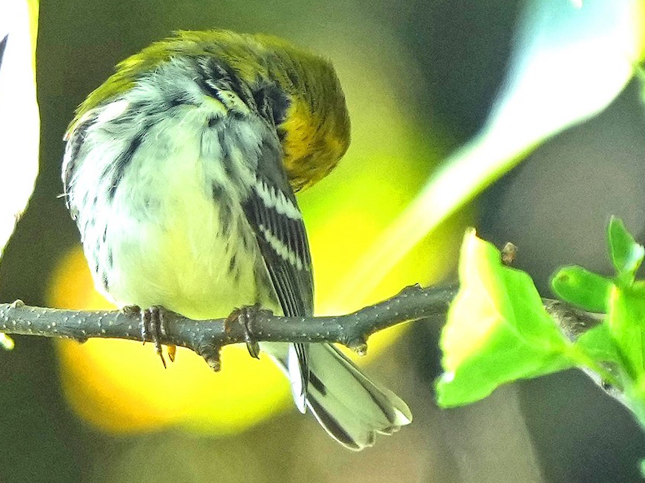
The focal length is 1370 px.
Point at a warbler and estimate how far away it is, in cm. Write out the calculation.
Position in the image: (218, 197)
Edge pixels: (142, 52), (352, 446)
Apparent size = √((352 − 142)² + (446 − 52)²) = 446 px
Real size ≈ 9.5 cm
Depth = focal length × real size ÷ apparent size = 1370 × 9.5 ÷ 446 = 29.2 cm
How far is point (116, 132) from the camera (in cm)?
28.5
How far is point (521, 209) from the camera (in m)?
0.400
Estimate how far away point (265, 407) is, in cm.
41.7
